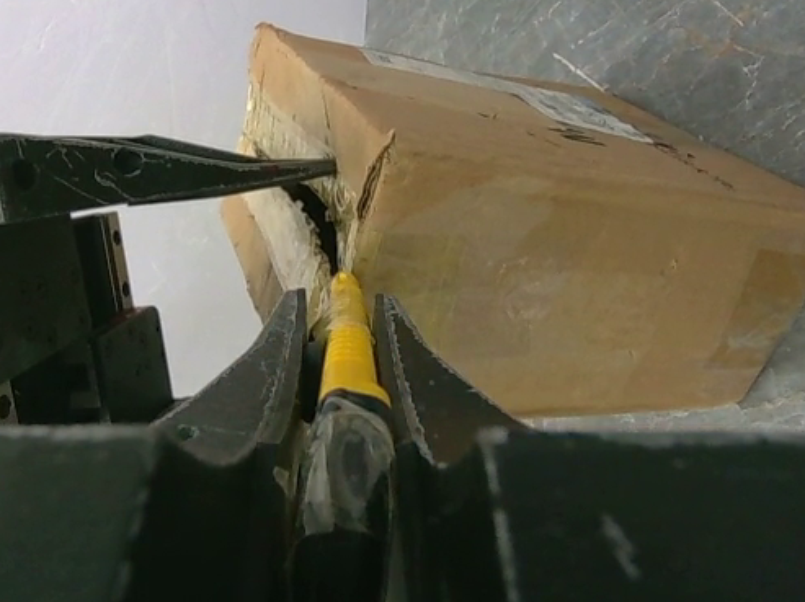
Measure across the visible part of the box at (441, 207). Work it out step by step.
Real span ≈ 25.4 cm
Endpoints: (244, 130), (778, 339)
Span in the image = √((778 − 244)² + (339 − 130)²) = 573 px
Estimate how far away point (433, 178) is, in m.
0.18
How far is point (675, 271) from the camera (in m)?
0.23
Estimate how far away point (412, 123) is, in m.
0.19
